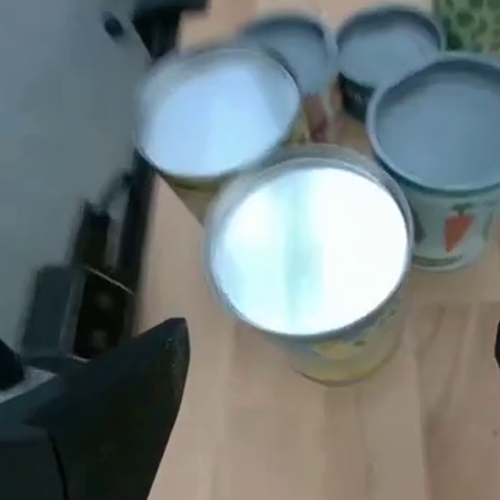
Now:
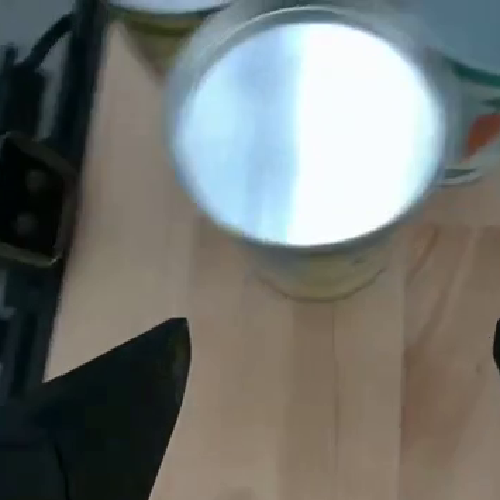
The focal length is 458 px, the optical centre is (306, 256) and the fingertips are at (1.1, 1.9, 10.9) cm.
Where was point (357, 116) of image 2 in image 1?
[347, 230]
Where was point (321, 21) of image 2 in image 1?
[316, 167]
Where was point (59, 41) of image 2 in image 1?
[121, 192]
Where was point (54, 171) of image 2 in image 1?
[118, 292]
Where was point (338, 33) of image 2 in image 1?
[328, 174]
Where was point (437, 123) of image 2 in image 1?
[406, 224]
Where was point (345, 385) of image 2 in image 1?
[375, 457]
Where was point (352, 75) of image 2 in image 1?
[341, 202]
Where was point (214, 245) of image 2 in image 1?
[252, 348]
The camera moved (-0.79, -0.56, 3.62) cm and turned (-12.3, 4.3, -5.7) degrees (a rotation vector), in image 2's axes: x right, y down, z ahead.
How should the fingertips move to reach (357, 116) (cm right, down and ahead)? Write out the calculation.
Match in image 1: (347, 230)
Lens distortion: small
Without the rotation = (347, 230) rotated by (12.3, -4.3, 5.7) degrees = (321, 132)
Parallax in x = 321 − 357 = -36 px
Pixels from centre = 321 − 306 = 15 px
Depth = (focal length × move right − pixels from centre × move ahead) ÷ parallax = (458 × (-0.79) − 15 × 3.62) ÷ (-36) = (-361.82 − 54.3) ÷ (-36) = -416.12 ÷ (-36) = 11.6 cm
Right of the camera = (x − centre x) × depth ÷ focal length = (357 − 306) × 11.6 ÷ 458 = 1.3 cm
Down from the camera = (y − centre y) × depth ÷ focal length = (116 − 256) × 11.6 ÷ 458 = -3.5 cm
Offset = (right, down, depth) − fingertips = (1.3, -3.5, 11.6) − (1.1, 1.9, 10.9) = (0.2, -5.4, 0.7) cm
Between the fingers? no
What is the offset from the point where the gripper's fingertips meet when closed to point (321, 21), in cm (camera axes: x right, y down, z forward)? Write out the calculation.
Match in image 1: (316, 167)
Lens distortion: small
Without the rotation = (316, 167) rotated by (12.3, -4.3, 5.7) degrees = (296, 59)
Parallax in y = 59 − 21 = 38 px
Pixels from centre = 59 − 256 = -197 px
Depth = (focal length × move down − pixels from centre × move ahead) ÷ parallax = (458 × (-0.56) − (-197) × 3.62) ÷ 38 = (-256.48 − (-713.14)) ÷ 38 = 456.66 ÷ 38 = 12.0 cm
Right of the camera = (x − centre x) × depth ÷ focal length = (321 − 306) × 12.0 ÷ 458 = 0.4 cm
Down from the camera = (y − centre y) × depth ÷ focal length = (21 − 256) × 12.0 ÷ 458 = -6.2 cm
Offset = (right, down, depth) − fingertips = (0.4, -6.2, 12.0) − (1.1, 1.9, 10.9) = (-0.7, -8.1, 1.1) cm
Between the fingers? no
